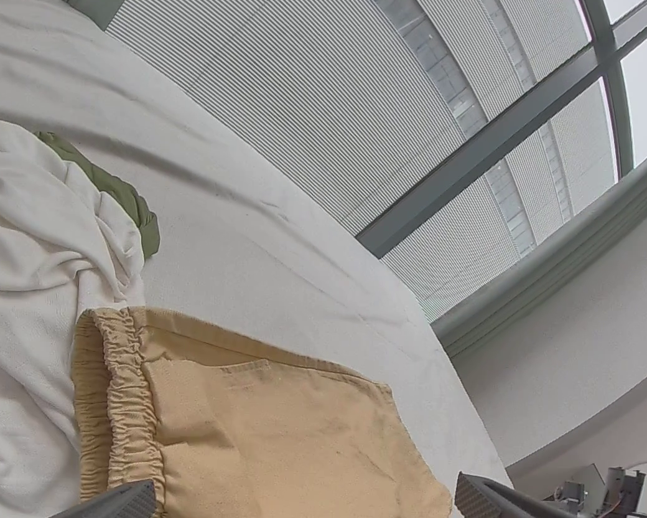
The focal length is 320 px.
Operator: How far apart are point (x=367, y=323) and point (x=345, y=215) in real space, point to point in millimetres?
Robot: 879
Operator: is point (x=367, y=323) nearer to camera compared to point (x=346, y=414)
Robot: no
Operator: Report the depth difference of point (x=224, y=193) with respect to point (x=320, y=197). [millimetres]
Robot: -862
